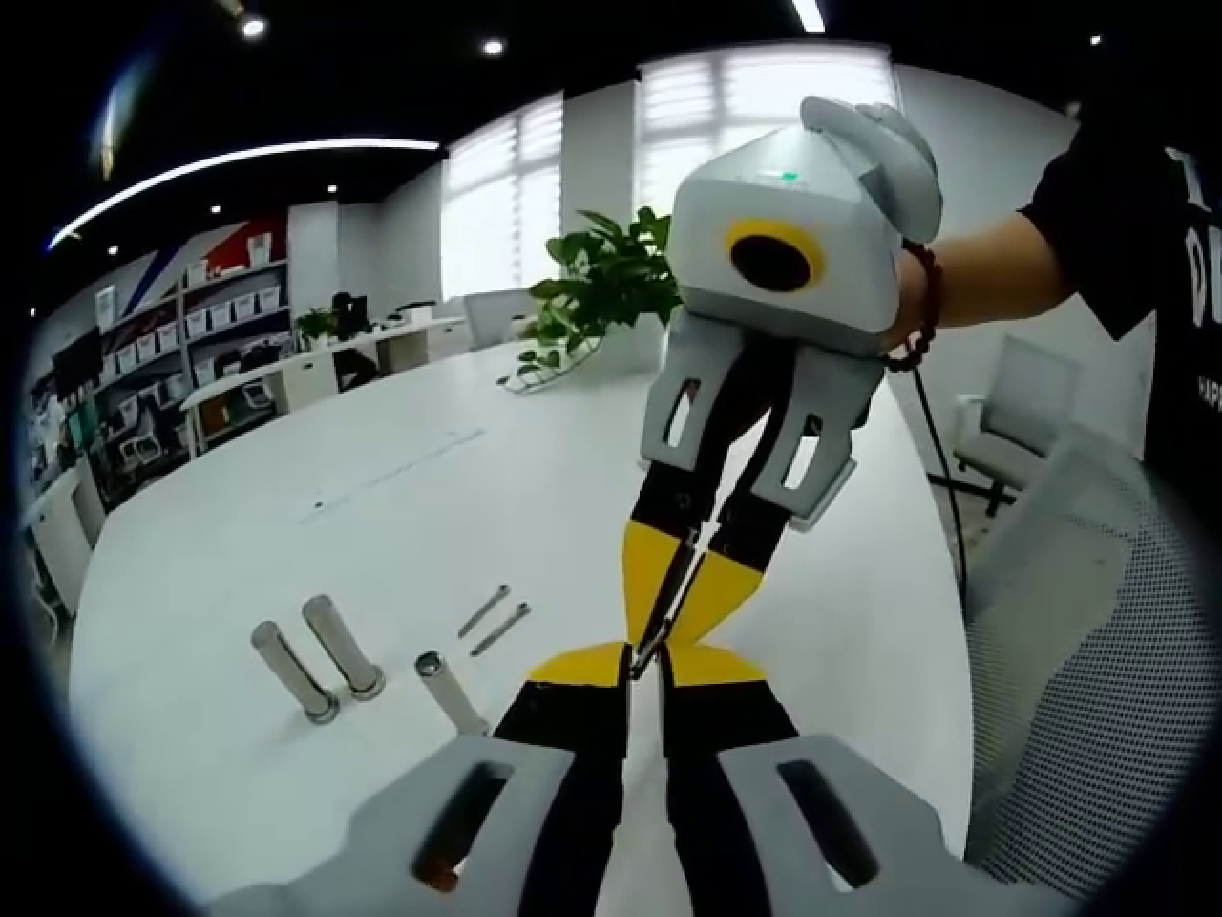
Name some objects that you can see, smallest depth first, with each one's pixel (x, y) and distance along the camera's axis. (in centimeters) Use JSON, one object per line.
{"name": "silver metal cylinder", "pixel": [432, 669], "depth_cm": 12.9}
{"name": "silver metal cylinder", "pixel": [363, 679], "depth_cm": 16.3}
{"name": "green potted plant", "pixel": [613, 276], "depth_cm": 72.5}
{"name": "white window blind", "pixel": [501, 199], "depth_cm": 310.8}

